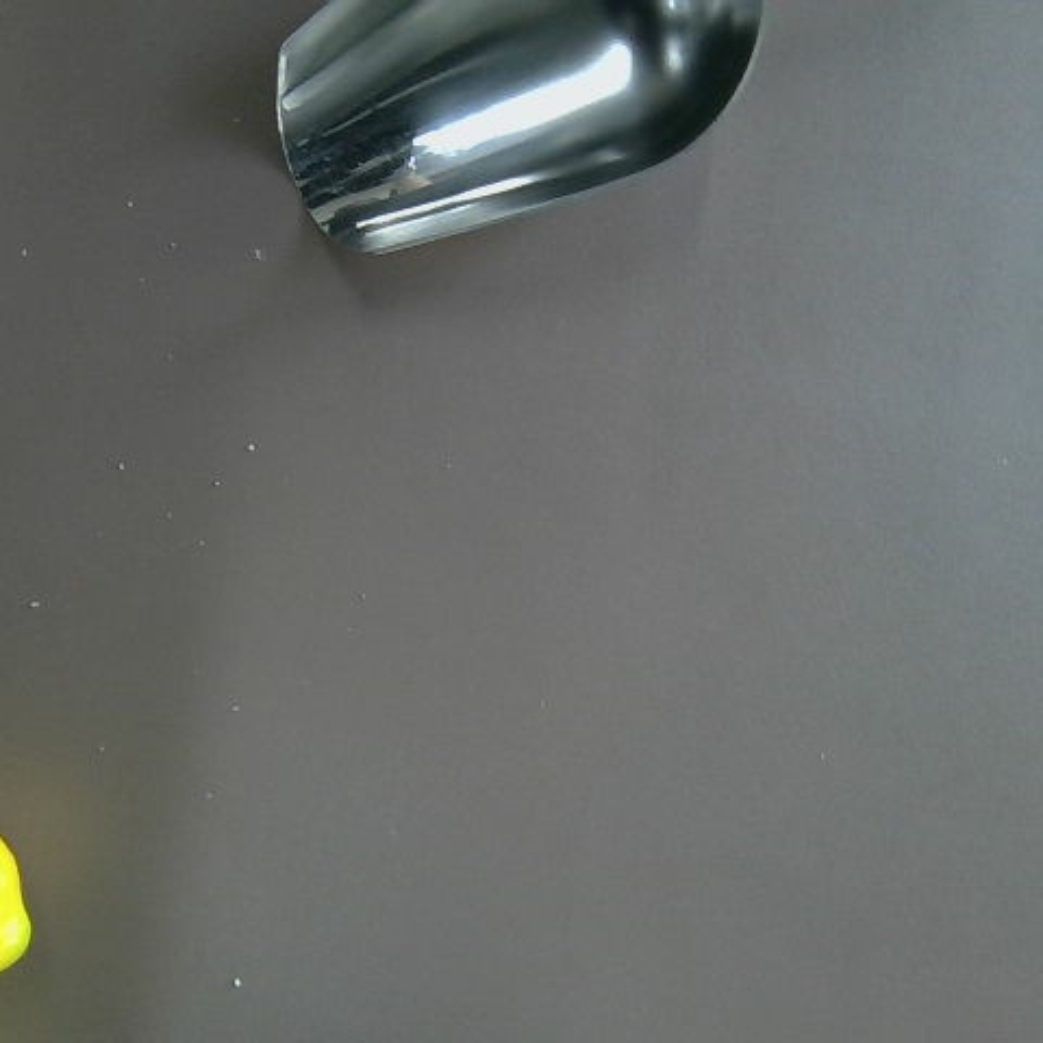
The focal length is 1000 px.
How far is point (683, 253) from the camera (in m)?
0.332
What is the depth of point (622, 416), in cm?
33.5
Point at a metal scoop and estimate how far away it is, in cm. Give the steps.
Position in the image: (503, 96)
Edge pixels: (277, 127), (709, 127)
Size in the image = 709 - 277 = 432 px
Real size ≈ 13.2 cm
Distance = focal length · real size / size in the image = 1000 · 13.2 / 432 = 30.6 cm
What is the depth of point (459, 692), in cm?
33.9
